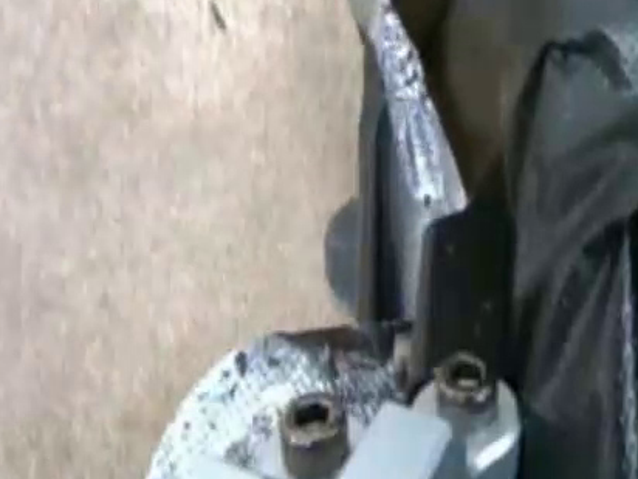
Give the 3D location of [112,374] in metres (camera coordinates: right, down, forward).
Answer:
(-0.091, 0.046, 0.374)

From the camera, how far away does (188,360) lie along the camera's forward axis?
1.237ft

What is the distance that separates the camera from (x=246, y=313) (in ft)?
1.267

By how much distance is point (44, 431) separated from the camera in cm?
36.4

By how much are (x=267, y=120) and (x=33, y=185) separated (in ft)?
0.379

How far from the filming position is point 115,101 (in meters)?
0.424

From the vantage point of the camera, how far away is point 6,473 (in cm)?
35.7

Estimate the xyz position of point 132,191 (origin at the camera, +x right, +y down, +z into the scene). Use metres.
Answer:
(-0.090, -0.018, 0.406)

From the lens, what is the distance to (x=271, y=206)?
15.99 inches

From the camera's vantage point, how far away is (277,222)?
40.3cm

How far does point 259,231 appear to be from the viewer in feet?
1.315

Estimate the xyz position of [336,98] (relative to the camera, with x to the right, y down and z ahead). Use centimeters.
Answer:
(1.2, -5.9, 43.2)

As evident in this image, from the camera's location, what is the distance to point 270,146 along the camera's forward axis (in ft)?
1.373

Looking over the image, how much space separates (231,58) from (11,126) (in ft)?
0.365
